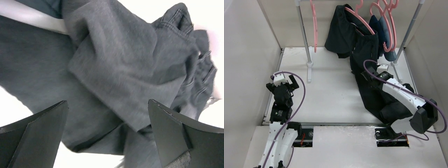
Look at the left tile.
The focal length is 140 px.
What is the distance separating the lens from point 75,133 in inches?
10.93

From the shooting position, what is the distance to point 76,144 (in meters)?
0.283

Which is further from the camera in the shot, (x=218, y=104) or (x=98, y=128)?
(x=218, y=104)

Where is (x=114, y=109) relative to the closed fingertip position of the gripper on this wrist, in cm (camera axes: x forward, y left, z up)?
(5.9, -0.7, -1.8)

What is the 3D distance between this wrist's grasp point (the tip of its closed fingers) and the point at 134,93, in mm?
60

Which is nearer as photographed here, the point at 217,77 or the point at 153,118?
the point at 153,118

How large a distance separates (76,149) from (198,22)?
435 mm

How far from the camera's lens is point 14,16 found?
215mm

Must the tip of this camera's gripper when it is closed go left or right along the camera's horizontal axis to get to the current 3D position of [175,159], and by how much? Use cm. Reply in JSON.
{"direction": "right", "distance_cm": 4.4}

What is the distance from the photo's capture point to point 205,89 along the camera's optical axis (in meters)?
0.329

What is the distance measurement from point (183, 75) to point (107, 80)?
0.155m

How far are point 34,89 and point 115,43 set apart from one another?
17.0 centimetres

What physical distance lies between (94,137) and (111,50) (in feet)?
0.629

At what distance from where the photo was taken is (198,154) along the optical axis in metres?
0.063

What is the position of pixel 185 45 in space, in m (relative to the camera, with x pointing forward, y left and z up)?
(0.266, -0.141, 0.076)

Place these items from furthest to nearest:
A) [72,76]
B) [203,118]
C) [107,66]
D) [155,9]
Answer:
1. [203,118]
2. [155,9]
3. [72,76]
4. [107,66]

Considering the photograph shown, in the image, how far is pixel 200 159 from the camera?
0.205ft

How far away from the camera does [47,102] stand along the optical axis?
260 mm

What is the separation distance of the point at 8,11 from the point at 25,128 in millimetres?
220

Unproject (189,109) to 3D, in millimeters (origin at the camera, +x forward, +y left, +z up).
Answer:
(249, -140, -45)

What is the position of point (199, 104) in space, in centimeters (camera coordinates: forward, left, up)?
(33.7, -21.4, -4.8)

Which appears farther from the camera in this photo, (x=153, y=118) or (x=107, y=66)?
(x=107, y=66)

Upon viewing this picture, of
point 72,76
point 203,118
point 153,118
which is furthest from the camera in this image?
point 203,118

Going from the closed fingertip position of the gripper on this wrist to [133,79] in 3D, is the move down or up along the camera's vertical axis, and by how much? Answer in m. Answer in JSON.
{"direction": "up", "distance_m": 0.027}

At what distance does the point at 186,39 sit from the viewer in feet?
0.864

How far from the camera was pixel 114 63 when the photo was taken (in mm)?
191
